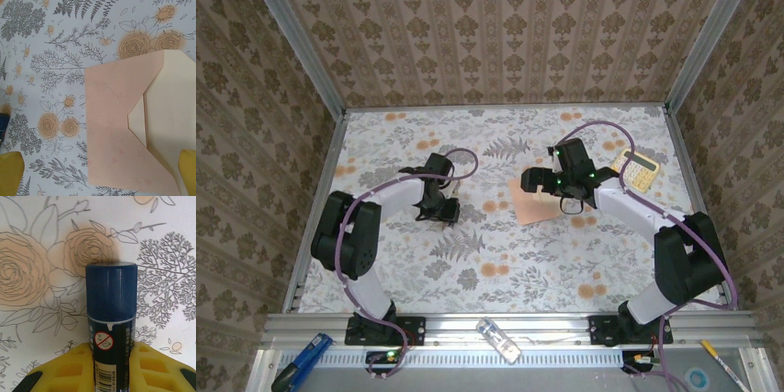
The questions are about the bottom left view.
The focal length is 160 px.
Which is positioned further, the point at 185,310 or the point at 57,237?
the point at 185,310

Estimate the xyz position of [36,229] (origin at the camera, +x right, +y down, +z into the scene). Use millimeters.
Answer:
(-30, -32, 80)

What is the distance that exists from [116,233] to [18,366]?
0.099 meters

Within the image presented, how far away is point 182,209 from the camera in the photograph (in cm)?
8.4

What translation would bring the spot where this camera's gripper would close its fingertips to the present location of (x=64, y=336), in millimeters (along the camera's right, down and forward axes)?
(-28, -8, 5)

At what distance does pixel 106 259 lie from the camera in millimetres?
88

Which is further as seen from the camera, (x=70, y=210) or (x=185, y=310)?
(x=185, y=310)

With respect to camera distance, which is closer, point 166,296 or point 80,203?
point 80,203

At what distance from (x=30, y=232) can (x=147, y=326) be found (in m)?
0.087

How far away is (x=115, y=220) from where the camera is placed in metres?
0.082

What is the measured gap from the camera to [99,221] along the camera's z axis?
0.082 m

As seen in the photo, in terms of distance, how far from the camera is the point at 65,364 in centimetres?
7.3

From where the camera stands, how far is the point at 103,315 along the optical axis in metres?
0.072

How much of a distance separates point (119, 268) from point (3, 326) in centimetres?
7.3

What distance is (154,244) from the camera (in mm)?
88

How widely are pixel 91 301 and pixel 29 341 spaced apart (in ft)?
0.166

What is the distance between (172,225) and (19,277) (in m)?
0.088

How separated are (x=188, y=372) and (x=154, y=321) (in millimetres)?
46

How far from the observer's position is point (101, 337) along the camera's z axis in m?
0.076

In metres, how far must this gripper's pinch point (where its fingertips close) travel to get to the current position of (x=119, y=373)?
0.015

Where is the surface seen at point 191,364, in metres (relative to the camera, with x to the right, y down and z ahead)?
(0.073, 0.055, 0.118)

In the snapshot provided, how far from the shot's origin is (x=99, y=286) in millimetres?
70

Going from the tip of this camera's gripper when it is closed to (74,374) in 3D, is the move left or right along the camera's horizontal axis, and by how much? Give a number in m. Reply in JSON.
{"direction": "left", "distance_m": 0.018}

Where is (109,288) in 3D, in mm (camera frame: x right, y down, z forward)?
(5, -2, 69)
